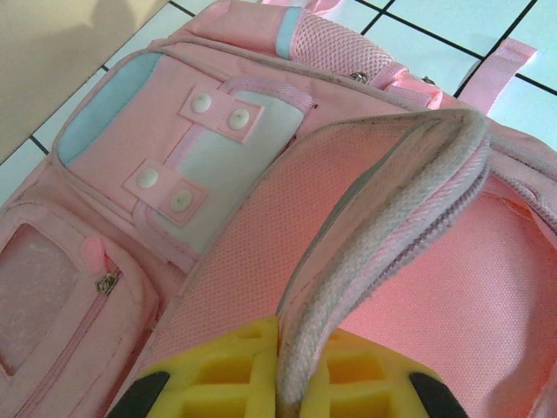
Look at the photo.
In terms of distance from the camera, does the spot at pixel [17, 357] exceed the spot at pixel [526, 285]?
yes

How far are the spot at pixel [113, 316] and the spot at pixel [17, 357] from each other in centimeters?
7.7 centimetres

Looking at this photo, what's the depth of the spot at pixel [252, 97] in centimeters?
21.0 centimetres

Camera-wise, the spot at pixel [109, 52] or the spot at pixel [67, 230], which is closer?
the spot at pixel [67, 230]

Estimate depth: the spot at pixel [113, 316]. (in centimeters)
18.9 centimetres

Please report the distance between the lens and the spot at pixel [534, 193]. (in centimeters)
13.6 centimetres

